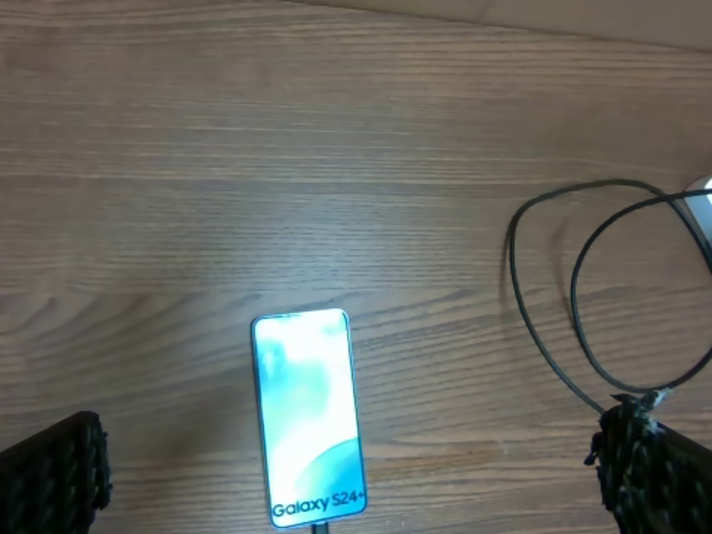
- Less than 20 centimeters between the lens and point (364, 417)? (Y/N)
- N
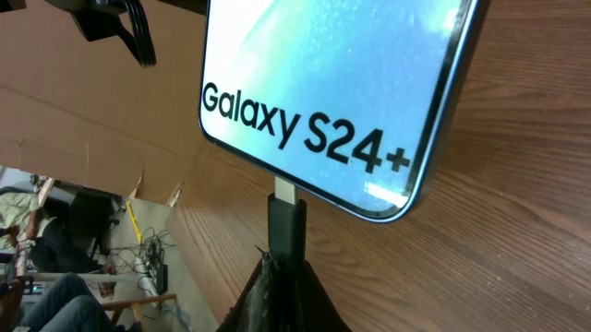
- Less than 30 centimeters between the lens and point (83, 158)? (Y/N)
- N
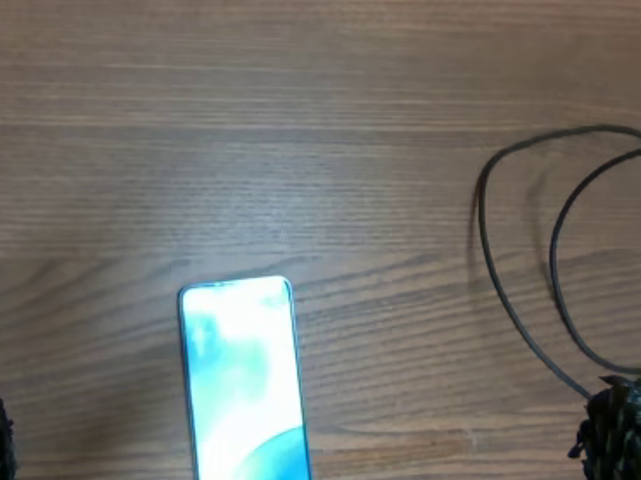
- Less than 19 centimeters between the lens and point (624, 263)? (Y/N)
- N
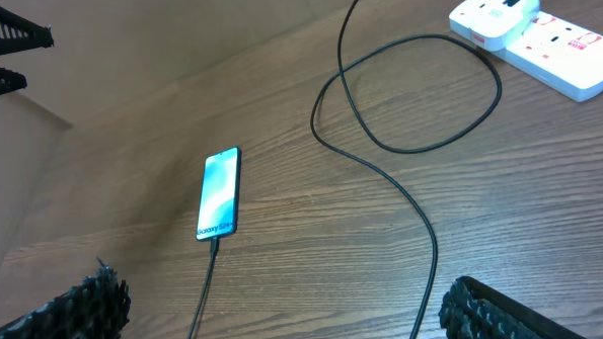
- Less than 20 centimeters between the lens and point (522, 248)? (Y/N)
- N
